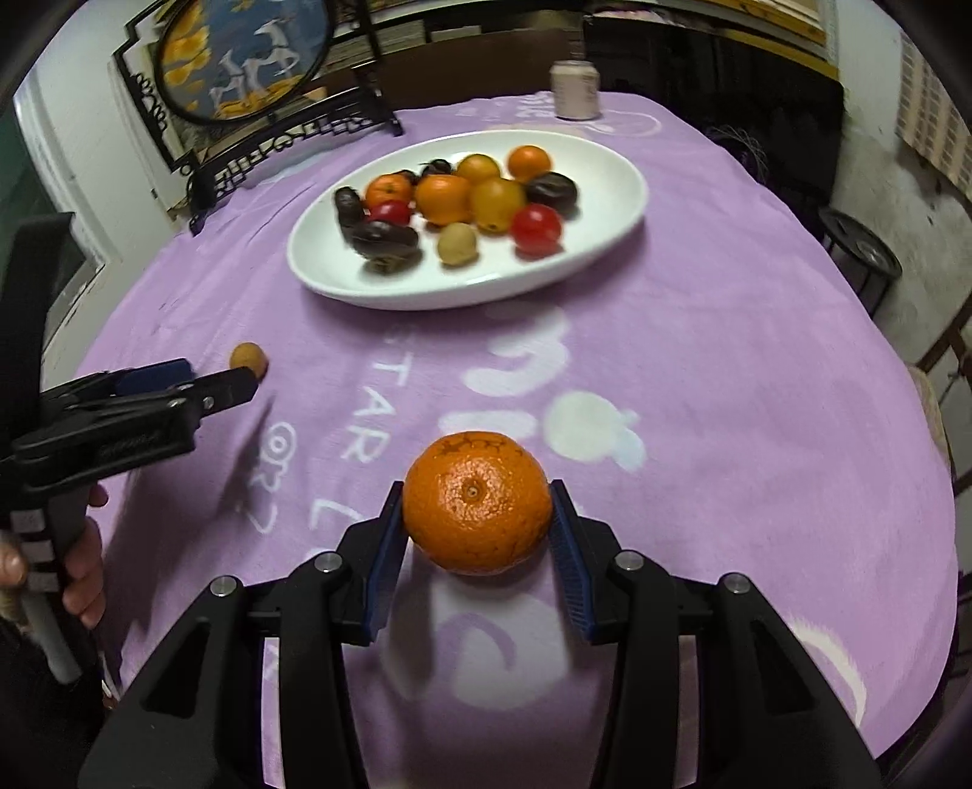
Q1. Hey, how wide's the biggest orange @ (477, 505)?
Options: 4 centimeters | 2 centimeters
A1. 4 centimeters

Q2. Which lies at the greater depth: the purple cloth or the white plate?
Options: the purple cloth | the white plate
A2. the white plate

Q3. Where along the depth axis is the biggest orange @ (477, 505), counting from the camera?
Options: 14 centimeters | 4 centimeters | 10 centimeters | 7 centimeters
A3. 10 centimeters

